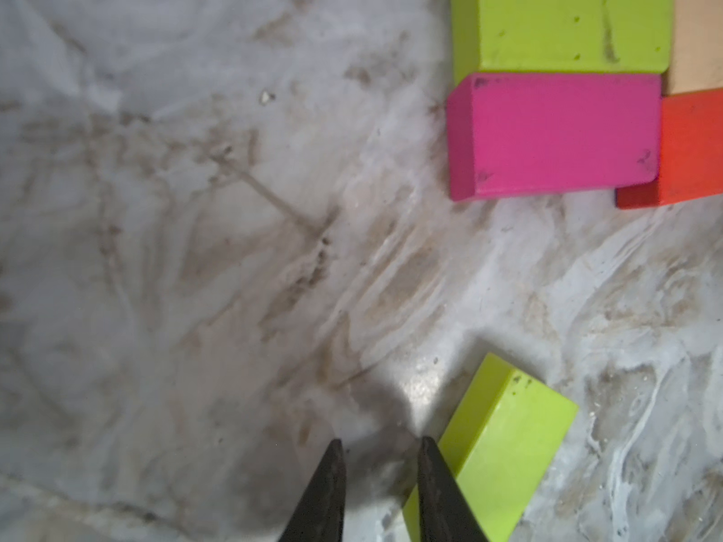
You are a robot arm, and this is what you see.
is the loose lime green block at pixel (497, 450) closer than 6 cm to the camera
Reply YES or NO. NO
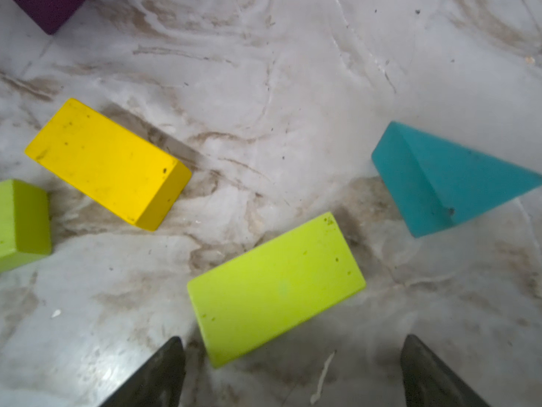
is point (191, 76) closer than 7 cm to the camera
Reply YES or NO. NO
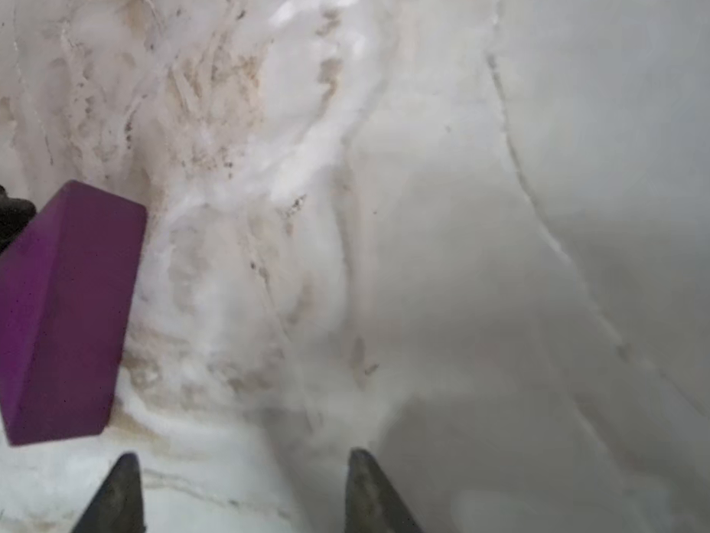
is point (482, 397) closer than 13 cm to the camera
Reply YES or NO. YES
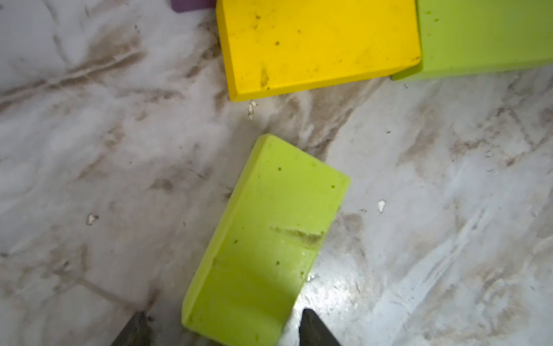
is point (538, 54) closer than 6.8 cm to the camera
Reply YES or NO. NO
